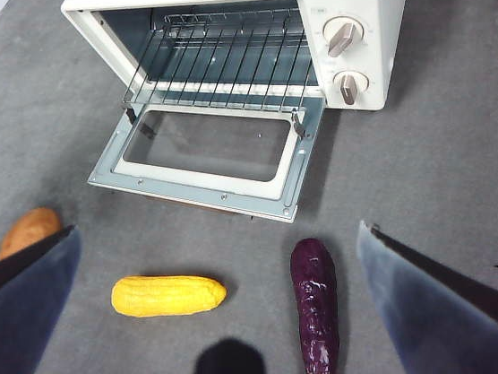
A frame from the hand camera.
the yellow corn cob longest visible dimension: 12.9 centimetres
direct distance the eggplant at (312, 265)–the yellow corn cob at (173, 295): 15.0 centimetres
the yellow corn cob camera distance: 43.2 centimetres
